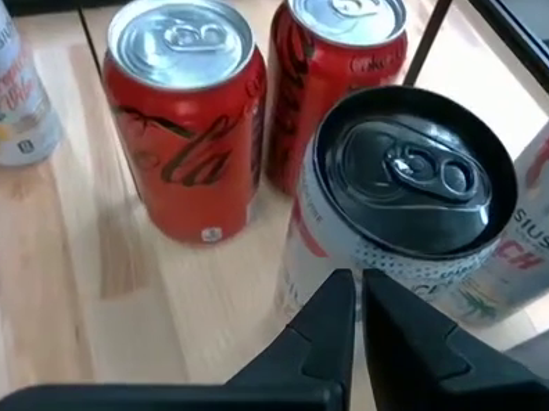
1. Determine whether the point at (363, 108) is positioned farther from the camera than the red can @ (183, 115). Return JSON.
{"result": false}
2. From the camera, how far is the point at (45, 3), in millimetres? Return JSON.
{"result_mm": 422}
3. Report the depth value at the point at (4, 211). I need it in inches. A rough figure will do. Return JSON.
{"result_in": 13}
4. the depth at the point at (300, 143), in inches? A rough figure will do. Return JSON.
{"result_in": 9}
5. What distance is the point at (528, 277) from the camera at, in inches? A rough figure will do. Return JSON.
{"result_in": 8}
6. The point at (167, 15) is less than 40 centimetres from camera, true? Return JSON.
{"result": true}
